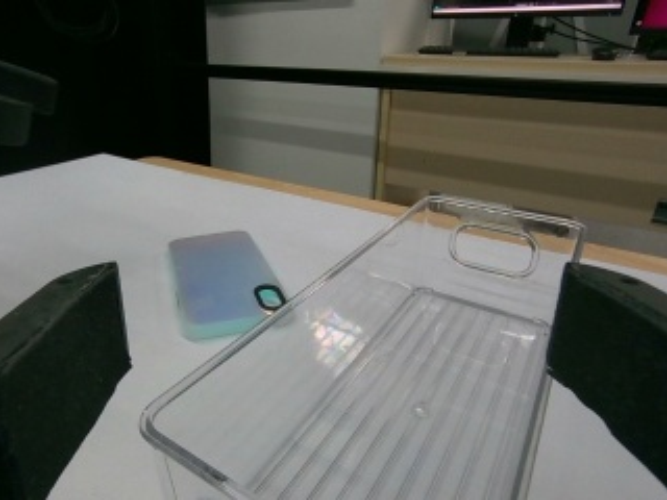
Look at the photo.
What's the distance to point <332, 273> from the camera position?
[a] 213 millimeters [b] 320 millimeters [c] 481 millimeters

[a]

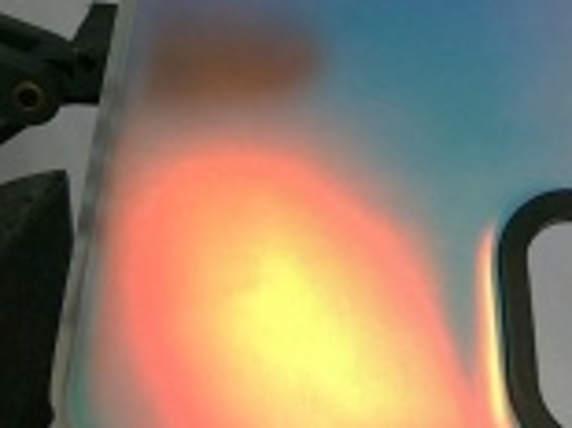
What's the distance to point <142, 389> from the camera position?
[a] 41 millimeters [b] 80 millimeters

[b]

